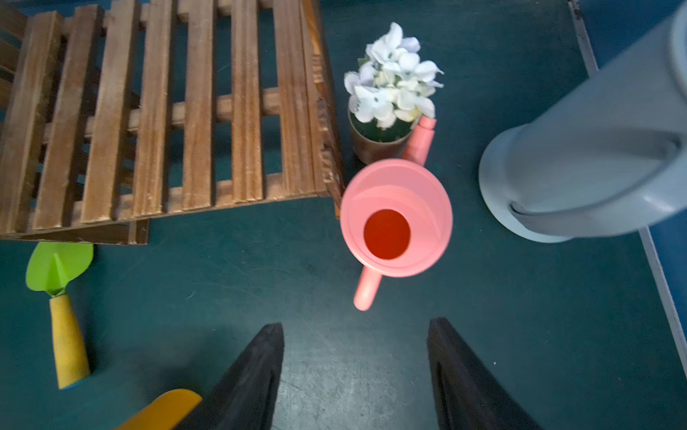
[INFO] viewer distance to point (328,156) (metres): 0.17
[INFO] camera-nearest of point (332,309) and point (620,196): point (620,196)
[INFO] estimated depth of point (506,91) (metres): 0.36
